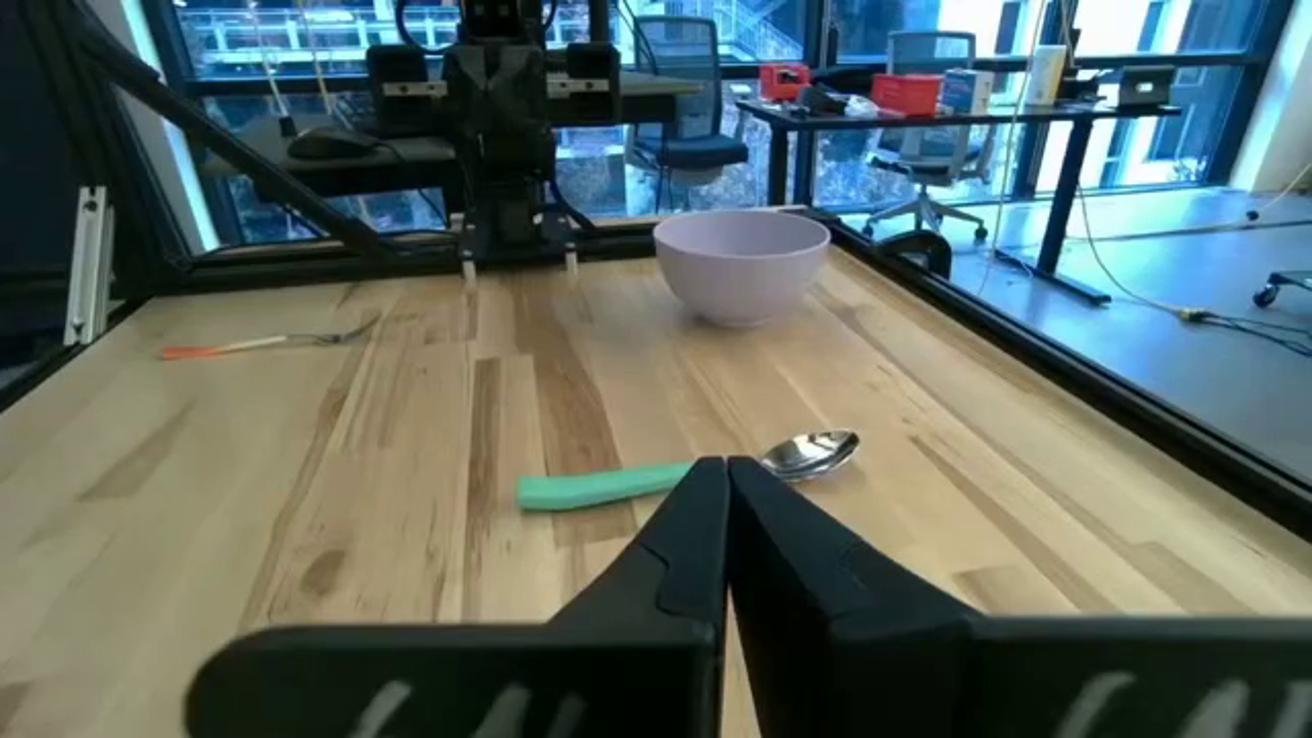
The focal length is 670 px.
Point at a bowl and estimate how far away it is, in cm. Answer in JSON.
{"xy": [734, 269], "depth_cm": 51.8}
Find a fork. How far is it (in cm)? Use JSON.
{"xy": [294, 339], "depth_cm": 55.8}
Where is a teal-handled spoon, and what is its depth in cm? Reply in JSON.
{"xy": [808, 454], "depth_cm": 38.1}
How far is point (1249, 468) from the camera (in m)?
0.357
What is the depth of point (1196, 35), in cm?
378.3
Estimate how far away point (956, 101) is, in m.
2.605
